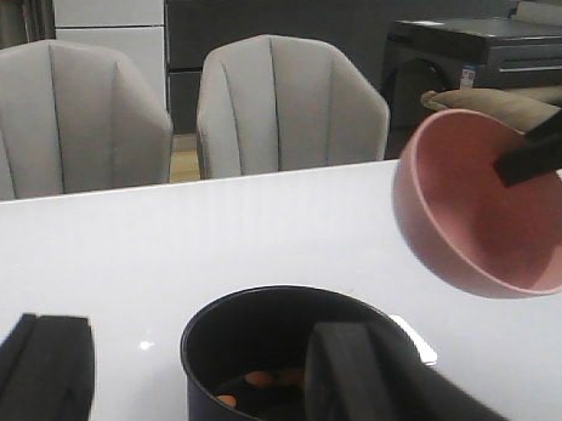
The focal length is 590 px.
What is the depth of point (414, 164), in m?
0.38
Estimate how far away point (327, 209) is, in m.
0.88
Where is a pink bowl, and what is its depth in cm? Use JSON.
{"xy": [498, 242], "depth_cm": 43.1}
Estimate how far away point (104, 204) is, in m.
0.90
